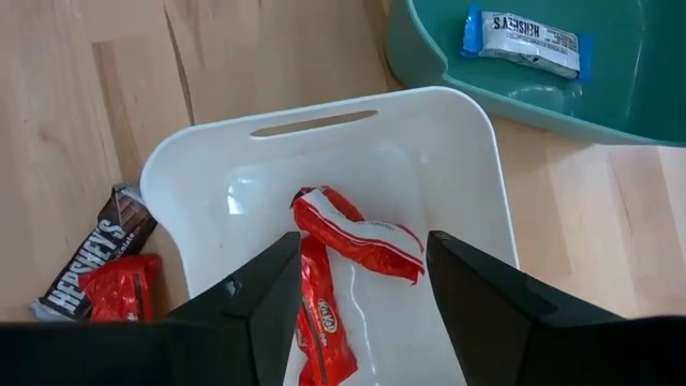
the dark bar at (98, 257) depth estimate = 0.184 m
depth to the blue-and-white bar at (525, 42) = 0.208 m
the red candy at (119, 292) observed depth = 0.176 m
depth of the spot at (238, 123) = 0.130 m
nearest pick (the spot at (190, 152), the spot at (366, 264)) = The spot at (190, 152)
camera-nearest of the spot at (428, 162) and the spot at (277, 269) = The spot at (277, 269)
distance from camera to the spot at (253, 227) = 0.201 m
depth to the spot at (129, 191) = 0.188 m
